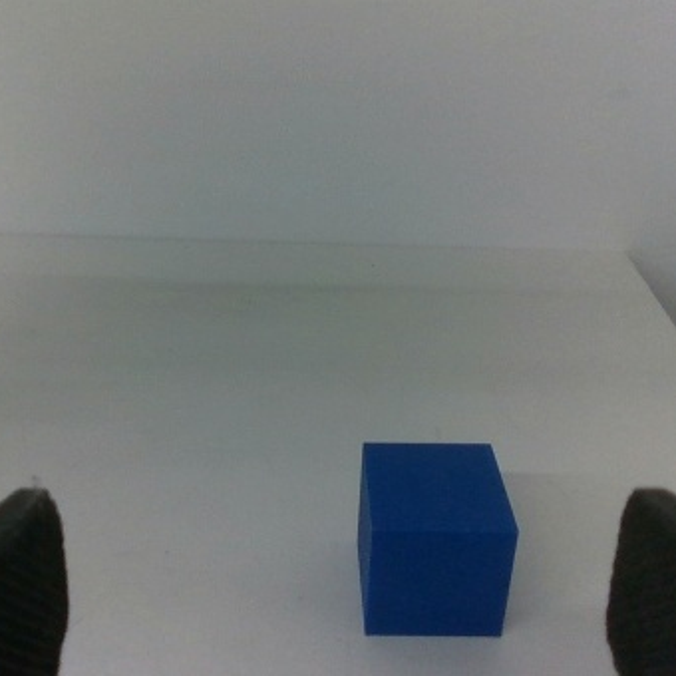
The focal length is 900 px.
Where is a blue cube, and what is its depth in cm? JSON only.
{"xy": [438, 537], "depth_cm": 30.4}
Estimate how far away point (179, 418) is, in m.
0.452
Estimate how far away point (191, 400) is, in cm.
46.7
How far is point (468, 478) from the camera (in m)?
0.326
